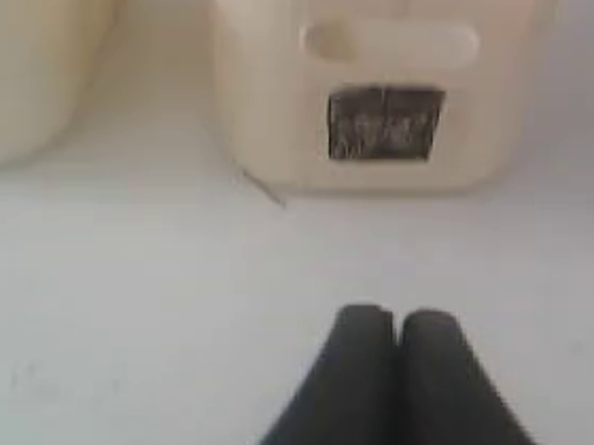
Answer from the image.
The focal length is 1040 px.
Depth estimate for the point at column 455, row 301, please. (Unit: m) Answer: The camera is 0.502 m from the point at column 455, row 301.
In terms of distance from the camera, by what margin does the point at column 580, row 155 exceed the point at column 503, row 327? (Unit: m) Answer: Close to 0.089 m.
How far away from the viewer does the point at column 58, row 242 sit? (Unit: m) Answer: Roughly 0.537 m.
